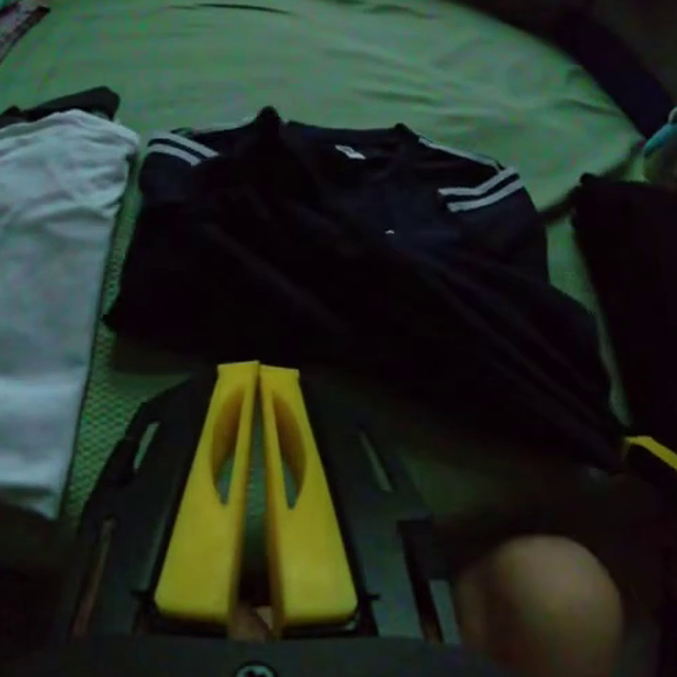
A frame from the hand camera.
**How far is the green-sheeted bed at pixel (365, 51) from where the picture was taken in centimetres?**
58.4

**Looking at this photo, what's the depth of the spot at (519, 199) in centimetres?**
44.8

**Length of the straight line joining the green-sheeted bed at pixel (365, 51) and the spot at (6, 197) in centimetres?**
60.7

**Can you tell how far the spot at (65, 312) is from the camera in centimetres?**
25.3

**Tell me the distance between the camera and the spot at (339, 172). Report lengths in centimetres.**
39.0

